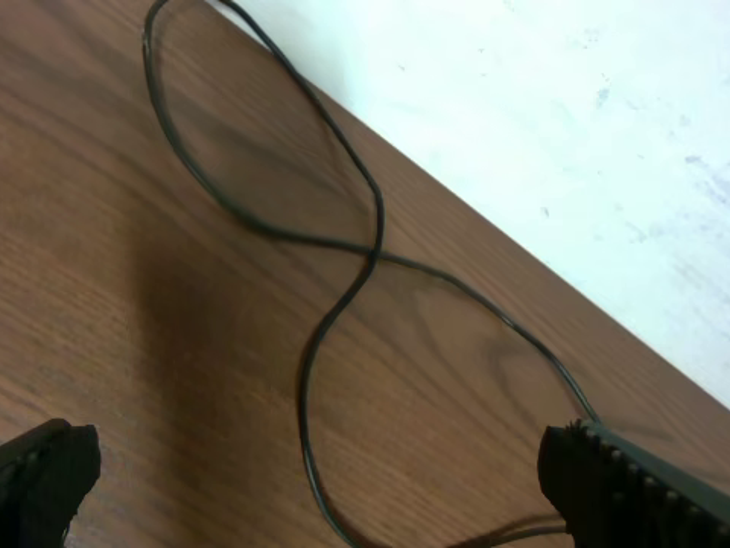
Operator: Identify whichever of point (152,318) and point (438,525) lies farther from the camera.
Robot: point (438,525)
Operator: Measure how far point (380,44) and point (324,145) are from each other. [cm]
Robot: 7.7 cm
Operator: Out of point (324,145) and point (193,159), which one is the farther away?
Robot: point (324,145)
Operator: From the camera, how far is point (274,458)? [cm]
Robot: 27.7 cm
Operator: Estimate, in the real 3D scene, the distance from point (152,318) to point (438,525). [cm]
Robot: 21.8 cm
